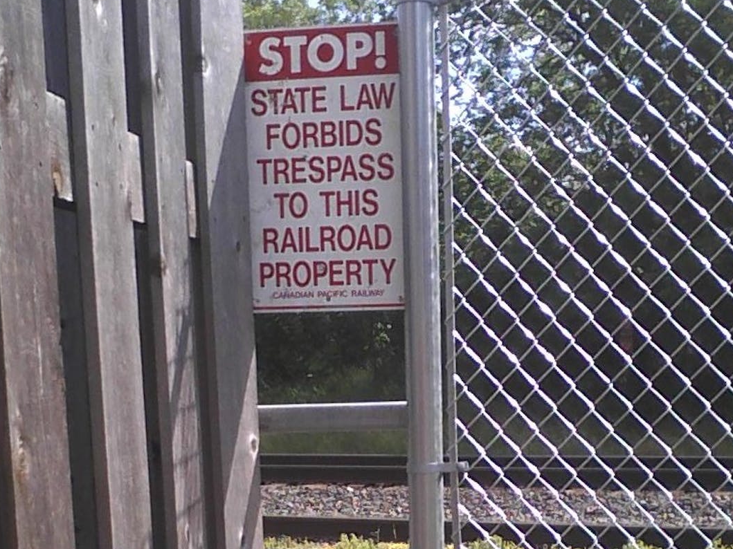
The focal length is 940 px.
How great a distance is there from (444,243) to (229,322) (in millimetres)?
549

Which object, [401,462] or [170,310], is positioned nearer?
[170,310]

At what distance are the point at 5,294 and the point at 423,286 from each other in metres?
0.95

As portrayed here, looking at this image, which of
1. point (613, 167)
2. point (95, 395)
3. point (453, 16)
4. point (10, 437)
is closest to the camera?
point (10, 437)

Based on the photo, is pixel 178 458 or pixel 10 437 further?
pixel 178 458

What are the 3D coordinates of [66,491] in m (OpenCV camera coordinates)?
(-0.51, 0.37, 1.60)

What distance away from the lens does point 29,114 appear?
1.52m

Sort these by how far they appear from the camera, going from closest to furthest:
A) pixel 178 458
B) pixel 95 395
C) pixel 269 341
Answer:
1. pixel 95 395
2. pixel 178 458
3. pixel 269 341

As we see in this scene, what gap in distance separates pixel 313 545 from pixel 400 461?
2077 mm

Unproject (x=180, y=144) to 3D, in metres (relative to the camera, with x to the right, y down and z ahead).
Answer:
(-0.42, -0.29, 2.10)

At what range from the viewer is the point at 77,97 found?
170cm

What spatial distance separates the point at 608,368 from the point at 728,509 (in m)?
4.70

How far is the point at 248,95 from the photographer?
2.29m

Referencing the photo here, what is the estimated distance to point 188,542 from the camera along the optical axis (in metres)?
2.09

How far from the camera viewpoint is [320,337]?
14.7m

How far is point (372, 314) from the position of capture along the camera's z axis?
45.7 feet

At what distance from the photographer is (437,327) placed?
211 cm

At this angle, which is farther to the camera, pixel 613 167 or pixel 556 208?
pixel 556 208

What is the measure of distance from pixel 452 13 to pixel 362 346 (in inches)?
445

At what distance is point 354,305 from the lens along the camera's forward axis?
7.19ft

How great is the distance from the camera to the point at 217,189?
7.28ft

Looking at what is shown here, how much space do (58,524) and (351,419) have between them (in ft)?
2.63

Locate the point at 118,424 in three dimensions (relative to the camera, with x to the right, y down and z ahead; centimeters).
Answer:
(-47, 29, 179)
